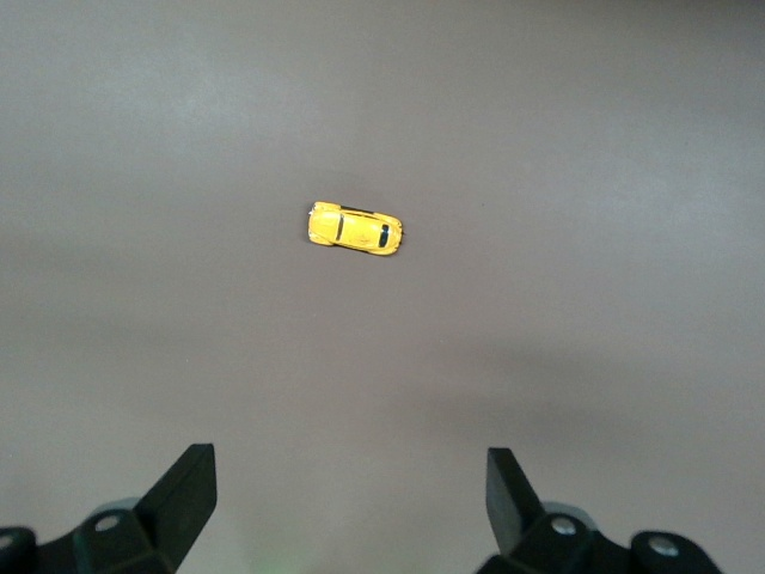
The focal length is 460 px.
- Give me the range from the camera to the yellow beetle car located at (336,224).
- Roughly 51.1 cm from the viewpoint.
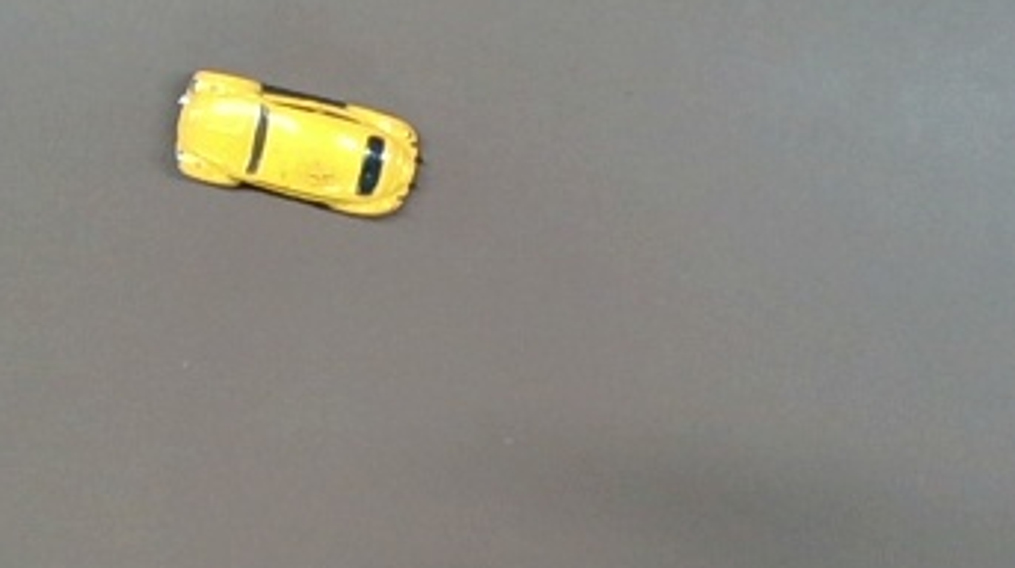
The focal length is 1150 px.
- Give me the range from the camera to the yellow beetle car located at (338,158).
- Roughly 49.0 cm from the viewpoint.
